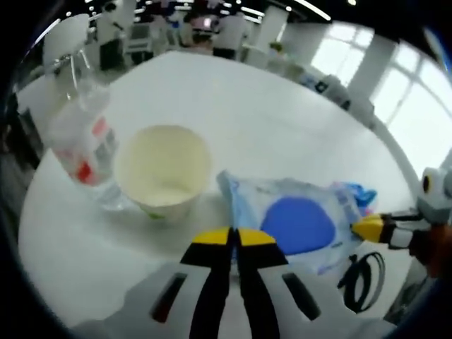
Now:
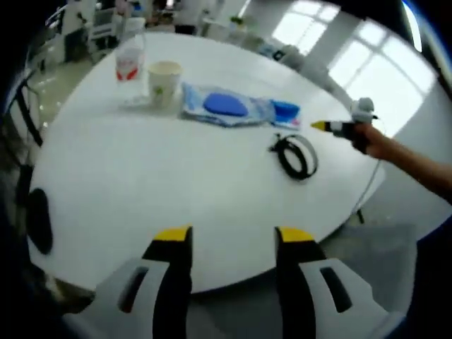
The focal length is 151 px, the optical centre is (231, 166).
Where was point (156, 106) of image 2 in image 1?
[160, 224]
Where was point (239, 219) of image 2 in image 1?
out of view
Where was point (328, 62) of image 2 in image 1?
[369, 94]
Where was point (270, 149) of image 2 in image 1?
[340, 284]
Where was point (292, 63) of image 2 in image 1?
[334, 95]
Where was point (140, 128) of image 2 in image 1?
[132, 275]
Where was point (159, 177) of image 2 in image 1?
out of view
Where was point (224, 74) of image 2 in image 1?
[282, 128]
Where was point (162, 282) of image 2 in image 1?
on the gripper
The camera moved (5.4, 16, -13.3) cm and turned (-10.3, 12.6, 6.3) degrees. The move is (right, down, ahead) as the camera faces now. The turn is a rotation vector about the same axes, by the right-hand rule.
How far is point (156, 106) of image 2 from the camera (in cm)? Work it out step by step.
In image 1: (160, 224)
Lens distortion: too large to triangulate
Estimated depth: about 25.3 cm
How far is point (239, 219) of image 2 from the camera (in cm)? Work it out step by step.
In image 1: out of view, so can't triangulate
Estimated depth: about 20.6 cm
